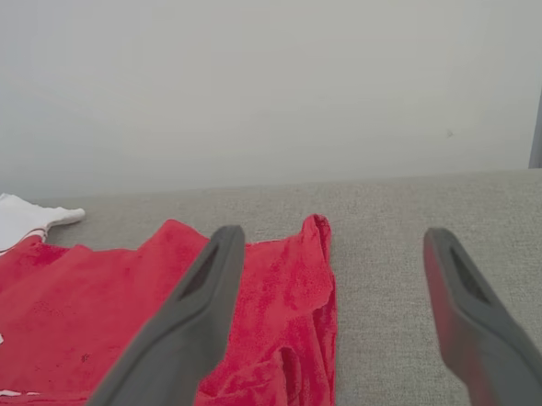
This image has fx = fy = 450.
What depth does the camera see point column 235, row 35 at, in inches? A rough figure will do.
20 inches

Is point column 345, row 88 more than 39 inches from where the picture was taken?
no

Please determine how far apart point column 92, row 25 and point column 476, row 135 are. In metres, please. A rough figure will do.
0.47 metres

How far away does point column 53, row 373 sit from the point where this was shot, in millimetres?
293 millimetres

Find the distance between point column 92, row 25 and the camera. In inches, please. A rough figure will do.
20 inches

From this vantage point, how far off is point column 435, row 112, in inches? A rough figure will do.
21 inches

